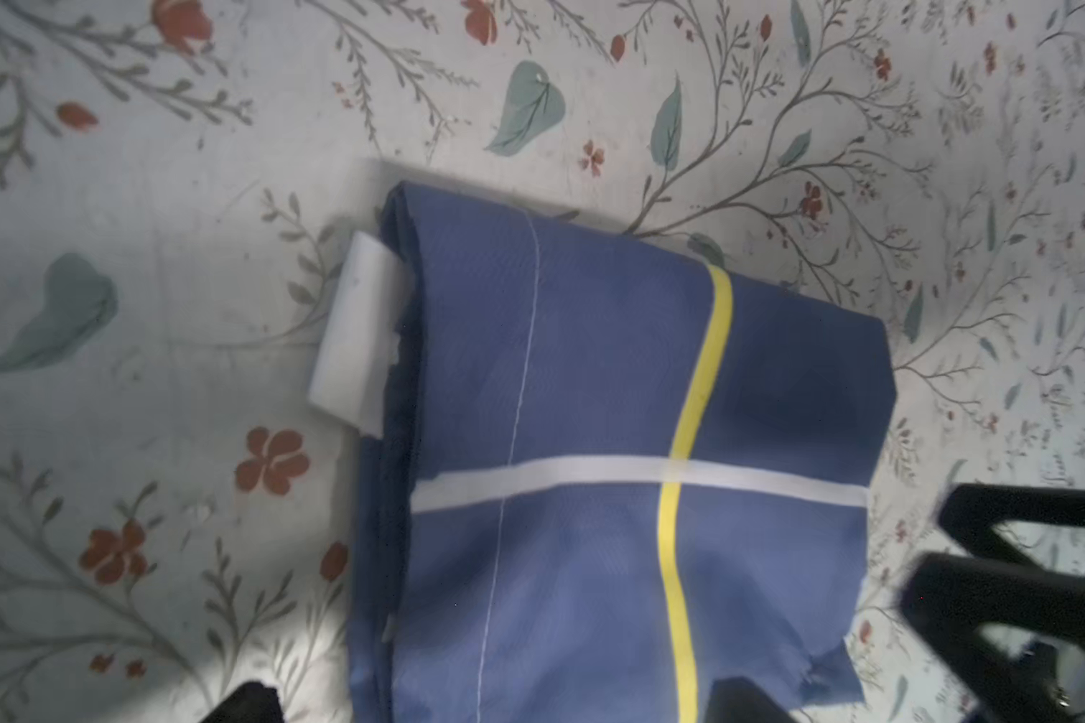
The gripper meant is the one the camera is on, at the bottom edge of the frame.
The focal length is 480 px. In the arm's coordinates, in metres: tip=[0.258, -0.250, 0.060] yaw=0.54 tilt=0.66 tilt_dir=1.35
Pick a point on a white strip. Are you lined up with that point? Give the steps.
White strip: pixel (458, 489)
Spot straight below the gripper: (434, 645)
Error right in the picture ≈ 0.006 m
Error up in the picture ≈ 0.036 m
Picture right, in the arm's axes = (cos(yaw), sin(yaw)) = (cos(0.54), sin(0.54)) = (0.858, 0.514)
Picture up, in the arm's axes = (-sin(yaw), cos(yaw)) = (-0.514, 0.858)
Move = error right × picture right + error up × picture up = 0.006 × (0.858, 0.514) + 0.036 × (-0.514, 0.858) = (-0.013, 0.034) m
New position = tip + move = (0.258, -0.250) + (-0.013, 0.034) = (0.245, -0.216) m
Length of the move = √((-0.013)² + 0.034²) = 0.036 m
Lined up (within 0.02 m)? 0.036 ≥ 0.02, so no
